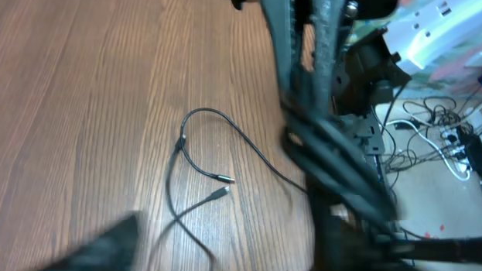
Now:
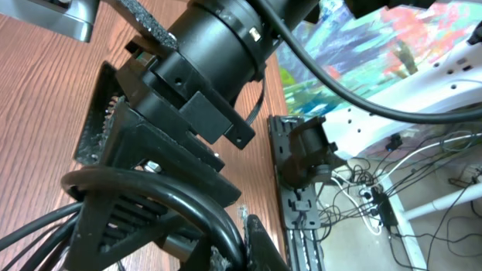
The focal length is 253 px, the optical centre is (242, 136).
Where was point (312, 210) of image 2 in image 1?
[376, 137]
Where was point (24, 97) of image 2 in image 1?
[105, 59]
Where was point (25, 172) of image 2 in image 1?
[117, 119]
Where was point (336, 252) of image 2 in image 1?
[411, 197]
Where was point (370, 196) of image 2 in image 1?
[456, 139]
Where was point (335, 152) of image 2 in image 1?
[397, 64]
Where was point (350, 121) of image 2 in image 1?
[417, 26]
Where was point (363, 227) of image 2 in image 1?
[446, 172]
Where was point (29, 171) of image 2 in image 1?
[119, 118]
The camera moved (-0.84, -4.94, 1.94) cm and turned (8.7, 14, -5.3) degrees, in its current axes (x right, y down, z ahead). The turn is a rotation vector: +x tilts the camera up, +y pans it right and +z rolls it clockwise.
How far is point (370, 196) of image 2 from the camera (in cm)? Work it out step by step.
Same point in image 1: (456, 139)
Lens distortion: small
Without the rotation = (456, 139) rotated by (-8.7, -14, 5.3) degrees = (367, 189)
Shift in y = 189 − 196 = -7 px, too small to triangulate
Depth by eye ≈ 161.7 cm
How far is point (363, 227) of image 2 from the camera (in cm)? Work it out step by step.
Same point in image 1: (446, 172)
Lens distortion: small
Without the rotation = (446, 172) rotated by (-8.7, -14, 5.3) degrees = (359, 219)
Shift in y = 219 − 227 = -8 px, too small to triangulate
Depth by eye ≈ 150.9 cm
